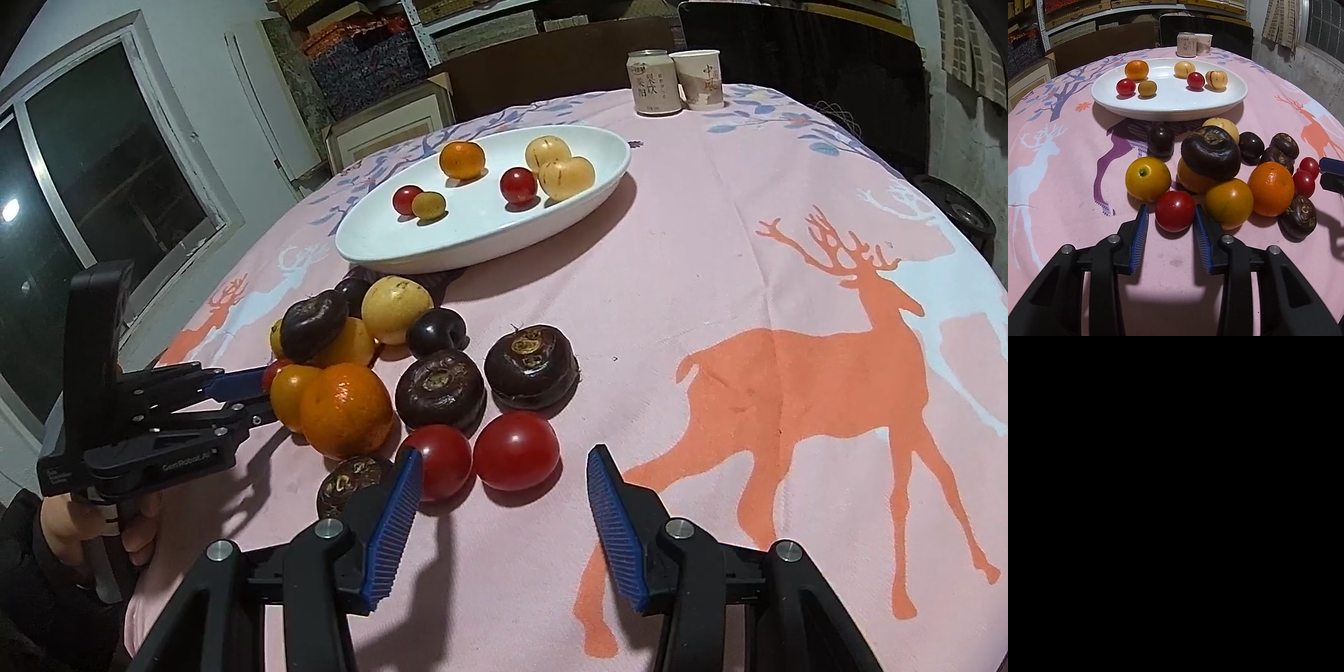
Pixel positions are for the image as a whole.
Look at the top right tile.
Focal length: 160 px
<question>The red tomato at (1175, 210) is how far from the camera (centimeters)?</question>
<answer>10.3 centimeters</answer>
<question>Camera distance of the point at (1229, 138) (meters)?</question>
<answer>0.113 meters</answer>
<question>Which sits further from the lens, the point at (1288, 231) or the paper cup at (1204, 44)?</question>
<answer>the paper cup at (1204, 44)</answer>
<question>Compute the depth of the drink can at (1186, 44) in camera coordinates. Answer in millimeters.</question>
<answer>397 millimeters</answer>
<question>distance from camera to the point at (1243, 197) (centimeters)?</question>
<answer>10.2 centimeters</answer>
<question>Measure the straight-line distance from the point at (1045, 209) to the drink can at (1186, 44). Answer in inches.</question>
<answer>21.6 inches</answer>
